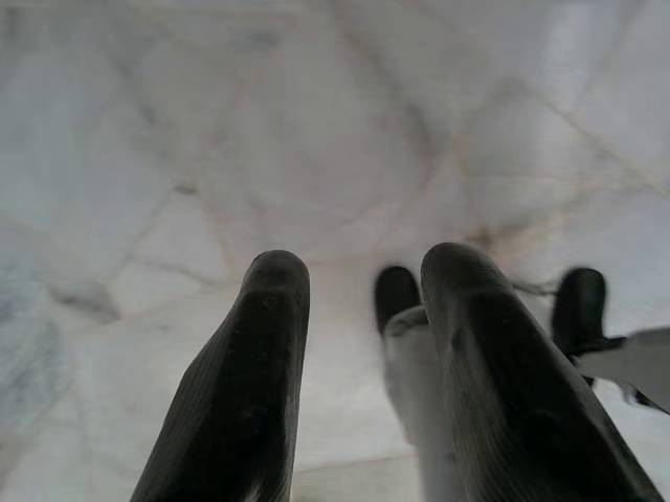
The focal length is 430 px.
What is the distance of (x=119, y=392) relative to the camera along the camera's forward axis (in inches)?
26.83

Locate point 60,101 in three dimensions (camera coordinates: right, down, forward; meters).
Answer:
(-0.521, -0.276, 0.794)

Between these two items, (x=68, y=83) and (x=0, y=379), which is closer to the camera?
(x=0, y=379)

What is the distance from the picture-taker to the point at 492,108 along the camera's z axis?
0.642 metres

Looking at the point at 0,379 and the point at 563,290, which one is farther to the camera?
the point at 0,379

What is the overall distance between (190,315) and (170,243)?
117 millimetres

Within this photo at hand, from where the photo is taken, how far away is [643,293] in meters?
0.644

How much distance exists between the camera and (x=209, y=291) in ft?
2.176

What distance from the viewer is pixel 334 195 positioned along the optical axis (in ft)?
2.127

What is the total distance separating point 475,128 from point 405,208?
160 millimetres

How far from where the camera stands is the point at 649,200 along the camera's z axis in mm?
638

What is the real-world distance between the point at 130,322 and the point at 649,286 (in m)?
0.805

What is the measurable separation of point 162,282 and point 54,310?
18.6 cm

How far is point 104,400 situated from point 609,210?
0.844 m

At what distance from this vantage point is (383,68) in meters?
0.655

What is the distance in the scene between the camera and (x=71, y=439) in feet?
2.266

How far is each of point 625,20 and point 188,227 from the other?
2.439ft

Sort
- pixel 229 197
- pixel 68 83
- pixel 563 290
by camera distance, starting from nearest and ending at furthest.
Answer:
pixel 563 290 → pixel 229 197 → pixel 68 83

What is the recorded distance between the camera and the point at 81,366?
682 millimetres

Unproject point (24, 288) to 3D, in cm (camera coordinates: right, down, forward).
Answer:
(-50.7, 6.3, 68.4)

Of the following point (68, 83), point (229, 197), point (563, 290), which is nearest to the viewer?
point (563, 290)

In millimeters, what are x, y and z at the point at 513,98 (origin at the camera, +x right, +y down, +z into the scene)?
(265, -228, 642)
